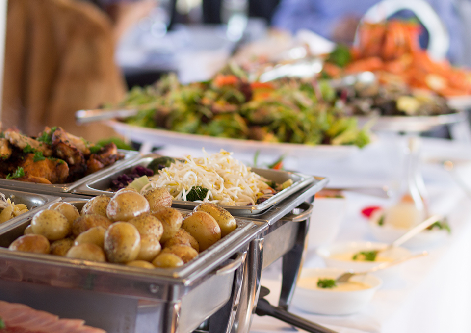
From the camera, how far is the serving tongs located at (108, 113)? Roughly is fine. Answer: 146 cm
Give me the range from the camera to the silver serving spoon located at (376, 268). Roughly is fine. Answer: 113 cm
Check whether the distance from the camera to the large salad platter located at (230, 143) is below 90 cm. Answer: no
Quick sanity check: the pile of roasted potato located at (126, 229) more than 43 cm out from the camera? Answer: yes
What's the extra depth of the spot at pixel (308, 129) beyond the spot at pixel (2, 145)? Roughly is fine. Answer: 51 cm
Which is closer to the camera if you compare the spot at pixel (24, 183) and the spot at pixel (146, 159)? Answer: the spot at pixel (24, 183)
